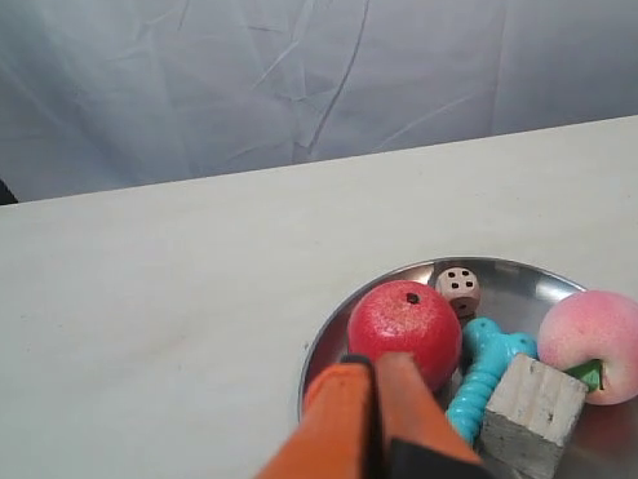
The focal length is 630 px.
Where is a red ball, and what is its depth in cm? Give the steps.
Pixel: (402, 316)
Opposite edges: (357, 303), (460, 353)
Size in pixels = √((460 - 357)² + (353 - 303)²) = 114 px
Actual size ≈ 7.9 cm
Depth = focal length · actual size / size in pixels = 630 · 7.9 / 114 = 43.7 cm
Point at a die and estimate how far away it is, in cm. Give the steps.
Pixel: (456, 284)
Opposite edges: (446, 270), (476, 307)
Size in pixels = √((476 - 446)² + (307 - 270)²) = 48 px
Actual size ≈ 3.9 cm
Depth = focal length · actual size / size in pixels = 630 · 3.9 / 48 = 51.2 cm
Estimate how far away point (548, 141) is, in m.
0.723
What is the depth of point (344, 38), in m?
0.775
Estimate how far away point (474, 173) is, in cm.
67.6
